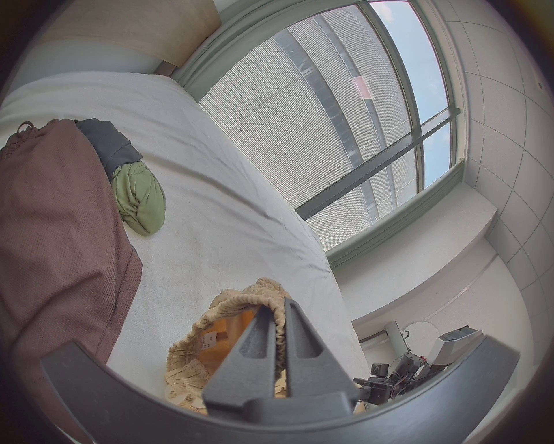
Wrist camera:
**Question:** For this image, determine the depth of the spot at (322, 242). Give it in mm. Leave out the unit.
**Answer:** 1785

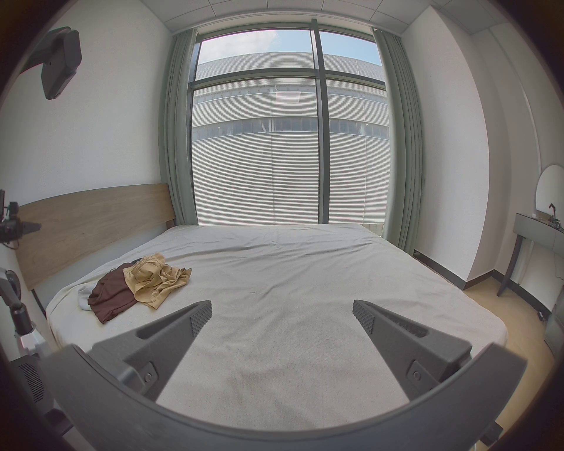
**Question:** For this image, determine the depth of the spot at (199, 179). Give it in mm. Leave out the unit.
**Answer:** 1494

